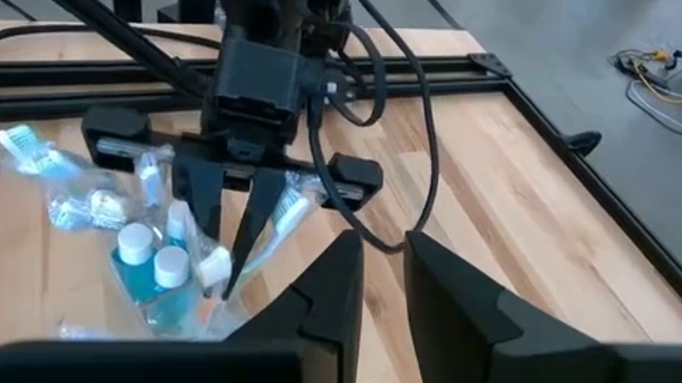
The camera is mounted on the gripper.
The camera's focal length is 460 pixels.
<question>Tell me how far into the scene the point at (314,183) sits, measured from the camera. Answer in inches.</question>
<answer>11.7</answer>
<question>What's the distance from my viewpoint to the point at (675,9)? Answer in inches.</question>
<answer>173.8</answer>
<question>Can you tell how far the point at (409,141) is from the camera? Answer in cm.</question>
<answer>61.9</answer>
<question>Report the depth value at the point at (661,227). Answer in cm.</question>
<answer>216.2</answer>
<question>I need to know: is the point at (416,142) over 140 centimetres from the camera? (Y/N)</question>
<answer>N</answer>
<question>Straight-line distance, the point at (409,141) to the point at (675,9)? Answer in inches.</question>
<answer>207.7</answer>
